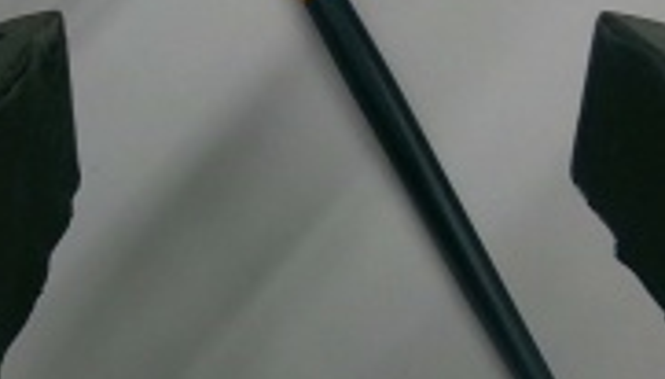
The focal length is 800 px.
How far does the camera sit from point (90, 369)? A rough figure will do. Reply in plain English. Along the camera's viewing axis, point (90, 369) is 6 inches out.
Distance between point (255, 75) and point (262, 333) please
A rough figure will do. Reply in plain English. Point (255, 75) and point (262, 333) sit about 2 inches from each other.
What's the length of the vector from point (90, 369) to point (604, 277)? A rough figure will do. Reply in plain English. In the real scene, point (90, 369) and point (604, 277) are separated by 4 inches, point to point.
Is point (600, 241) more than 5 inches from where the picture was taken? yes
